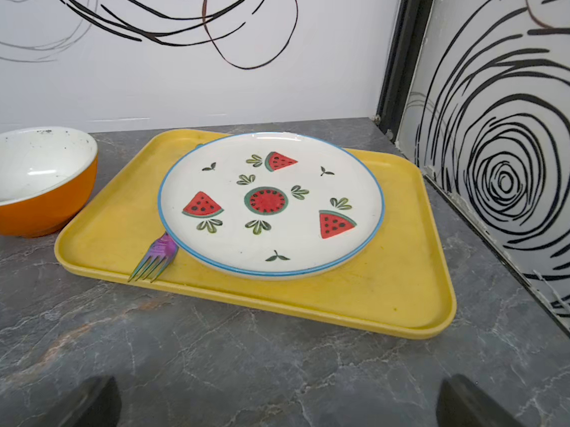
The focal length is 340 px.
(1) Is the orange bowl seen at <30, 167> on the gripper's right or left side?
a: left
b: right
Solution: a
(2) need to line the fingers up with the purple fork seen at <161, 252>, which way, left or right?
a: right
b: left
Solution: b
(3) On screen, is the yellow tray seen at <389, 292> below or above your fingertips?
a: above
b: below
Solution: a
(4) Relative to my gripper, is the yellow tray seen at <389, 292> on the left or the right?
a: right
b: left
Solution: a
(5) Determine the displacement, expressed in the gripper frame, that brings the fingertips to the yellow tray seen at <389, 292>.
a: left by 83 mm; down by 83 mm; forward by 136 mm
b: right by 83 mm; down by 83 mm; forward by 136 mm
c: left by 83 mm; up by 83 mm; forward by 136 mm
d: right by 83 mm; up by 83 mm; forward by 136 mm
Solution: b
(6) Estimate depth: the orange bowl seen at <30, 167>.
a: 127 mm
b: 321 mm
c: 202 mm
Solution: b
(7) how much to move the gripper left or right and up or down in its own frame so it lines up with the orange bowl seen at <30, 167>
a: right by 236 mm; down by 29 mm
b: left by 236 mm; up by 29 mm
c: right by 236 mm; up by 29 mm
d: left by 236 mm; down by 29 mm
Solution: d
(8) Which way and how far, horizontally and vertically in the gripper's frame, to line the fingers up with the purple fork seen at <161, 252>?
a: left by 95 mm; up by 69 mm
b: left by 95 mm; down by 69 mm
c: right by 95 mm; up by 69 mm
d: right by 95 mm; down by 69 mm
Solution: b
